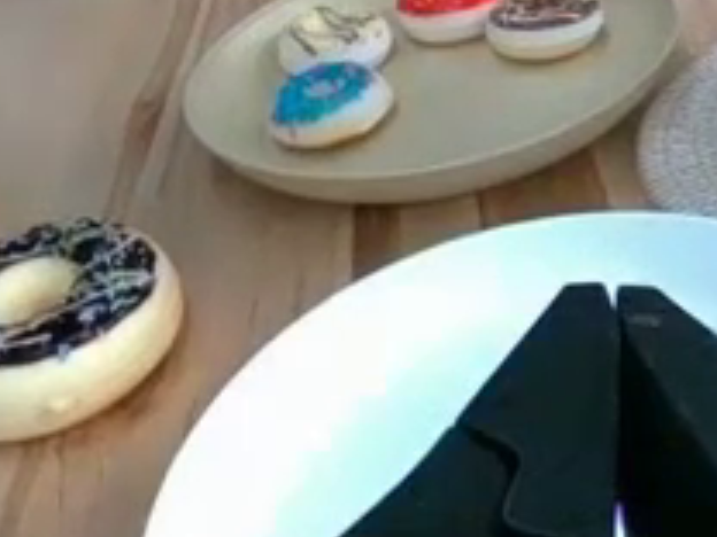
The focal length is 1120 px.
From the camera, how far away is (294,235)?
15.87 inches

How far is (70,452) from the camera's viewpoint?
339 millimetres

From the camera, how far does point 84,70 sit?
1.867 feet

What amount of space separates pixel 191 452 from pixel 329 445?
0.114 ft

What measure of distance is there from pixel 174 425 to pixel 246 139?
0.458 feet

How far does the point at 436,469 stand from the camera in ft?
0.229

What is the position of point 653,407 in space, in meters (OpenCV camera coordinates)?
(0.022, 0.010, 0.082)

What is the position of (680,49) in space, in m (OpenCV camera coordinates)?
(0.133, -0.090, 0.445)

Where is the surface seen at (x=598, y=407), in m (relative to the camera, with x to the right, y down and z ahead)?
(0.017, 0.010, 0.077)

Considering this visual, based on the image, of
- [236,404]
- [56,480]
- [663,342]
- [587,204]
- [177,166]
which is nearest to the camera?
[663,342]

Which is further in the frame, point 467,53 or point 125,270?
point 467,53

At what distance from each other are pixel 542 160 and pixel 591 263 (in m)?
0.072

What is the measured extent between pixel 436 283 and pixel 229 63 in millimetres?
197

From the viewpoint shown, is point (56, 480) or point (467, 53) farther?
point (467, 53)

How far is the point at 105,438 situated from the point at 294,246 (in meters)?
0.094

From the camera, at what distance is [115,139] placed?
0.499m

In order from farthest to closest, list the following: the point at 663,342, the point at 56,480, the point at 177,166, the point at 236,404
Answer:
the point at 177,166 → the point at 56,480 → the point at 236,404 → the point at 663,342

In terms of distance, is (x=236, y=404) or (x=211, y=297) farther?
(x=211, y=297)

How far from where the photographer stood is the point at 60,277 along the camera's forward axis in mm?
363

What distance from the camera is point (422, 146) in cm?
41.9

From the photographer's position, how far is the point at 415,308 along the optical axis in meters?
0.319

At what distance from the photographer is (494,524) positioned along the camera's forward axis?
0.063 meters

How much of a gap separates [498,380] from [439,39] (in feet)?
1.362
